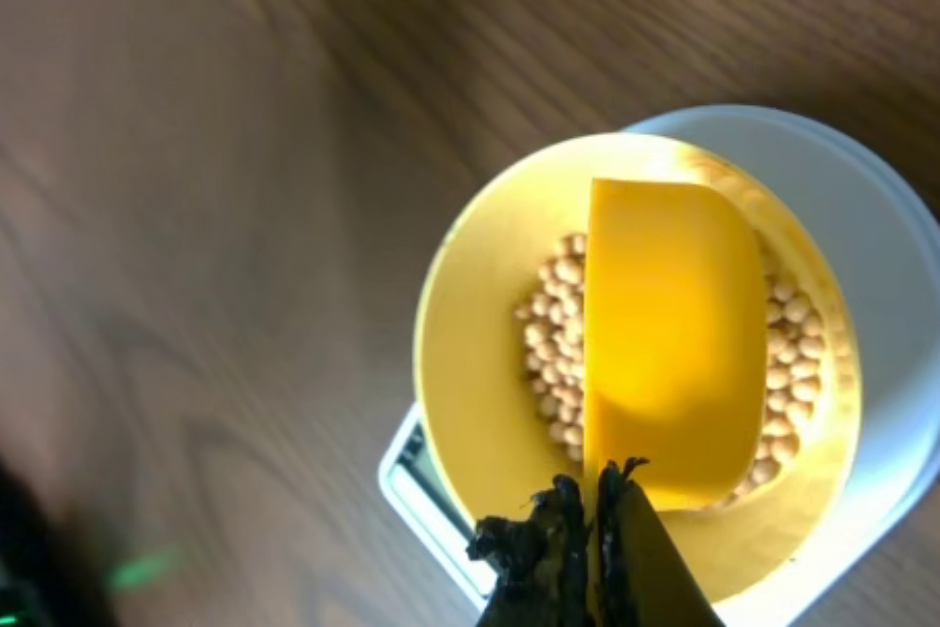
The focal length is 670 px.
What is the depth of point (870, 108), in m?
0.212
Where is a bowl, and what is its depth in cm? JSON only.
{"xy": [497, 458], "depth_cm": 20.0}
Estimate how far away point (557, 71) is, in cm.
26.3
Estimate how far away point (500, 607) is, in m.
0.067
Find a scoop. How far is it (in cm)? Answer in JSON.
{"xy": [676, 294], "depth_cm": 11.8}
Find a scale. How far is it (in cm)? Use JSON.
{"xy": [860, 212], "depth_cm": 17.8}
